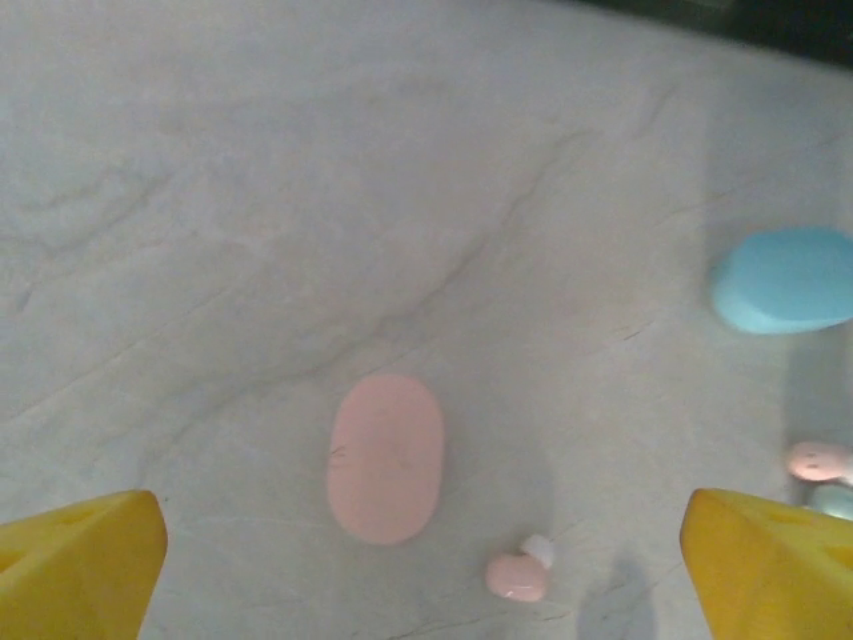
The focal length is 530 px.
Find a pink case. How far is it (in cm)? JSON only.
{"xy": [385, 459], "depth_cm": 18.5}
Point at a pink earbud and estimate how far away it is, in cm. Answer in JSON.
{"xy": [519, 574], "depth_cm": 18.5}
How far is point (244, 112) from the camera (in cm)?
26.3
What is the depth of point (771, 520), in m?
0.076
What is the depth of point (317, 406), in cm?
21.5
